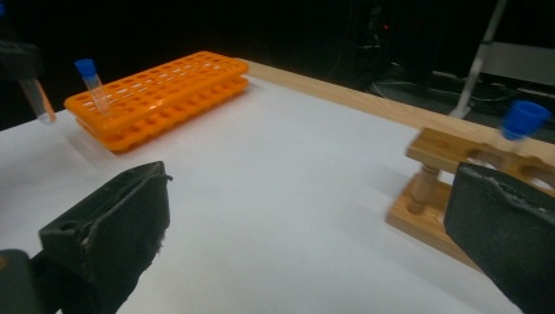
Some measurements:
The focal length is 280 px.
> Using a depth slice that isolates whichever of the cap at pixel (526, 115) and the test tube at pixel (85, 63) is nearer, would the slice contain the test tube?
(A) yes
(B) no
(B) no
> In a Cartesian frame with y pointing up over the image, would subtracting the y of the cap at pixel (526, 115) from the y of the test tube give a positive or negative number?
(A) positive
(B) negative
(A) positive
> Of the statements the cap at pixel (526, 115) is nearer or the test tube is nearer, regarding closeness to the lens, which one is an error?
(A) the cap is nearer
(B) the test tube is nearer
(B) the test tube is nearer
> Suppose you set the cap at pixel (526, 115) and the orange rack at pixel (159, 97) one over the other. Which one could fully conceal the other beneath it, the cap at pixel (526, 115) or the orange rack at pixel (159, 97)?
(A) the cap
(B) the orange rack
(B) the orange rack
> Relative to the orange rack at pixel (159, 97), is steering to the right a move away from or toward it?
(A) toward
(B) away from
(B) away from
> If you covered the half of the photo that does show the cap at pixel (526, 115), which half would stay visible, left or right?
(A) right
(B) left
(B) left
